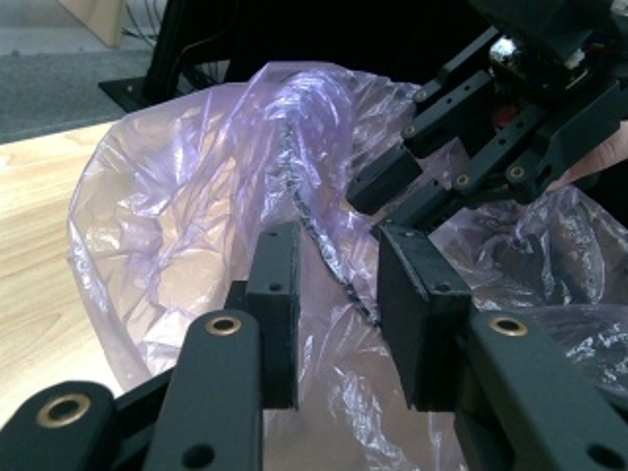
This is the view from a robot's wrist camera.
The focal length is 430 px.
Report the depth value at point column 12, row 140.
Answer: 1.24 metres
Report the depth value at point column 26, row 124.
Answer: 1.31 metres
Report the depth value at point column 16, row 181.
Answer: 0.38 metres
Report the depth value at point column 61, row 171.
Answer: 0.41 metres
